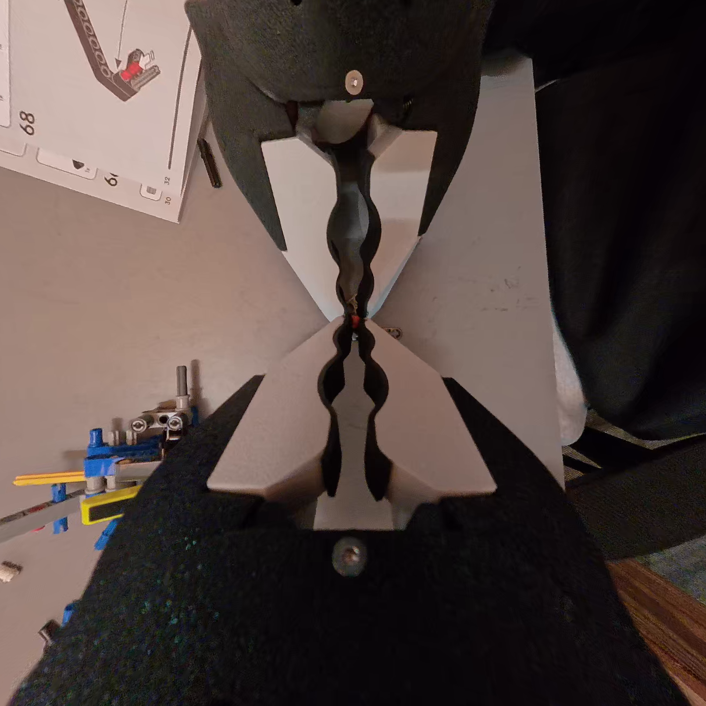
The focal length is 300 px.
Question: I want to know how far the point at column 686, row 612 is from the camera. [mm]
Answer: approx. 546 millimeters

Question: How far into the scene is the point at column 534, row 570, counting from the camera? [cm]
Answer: approx. 5.1 centimeters

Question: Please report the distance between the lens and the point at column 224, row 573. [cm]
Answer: approx. 4.8 centimeters

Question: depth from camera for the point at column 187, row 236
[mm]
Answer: approx. 166 millimeters

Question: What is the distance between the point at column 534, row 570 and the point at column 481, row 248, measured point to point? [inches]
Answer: approx. 7.6 inches

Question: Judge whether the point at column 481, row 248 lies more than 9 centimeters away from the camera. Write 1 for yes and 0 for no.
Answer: 1

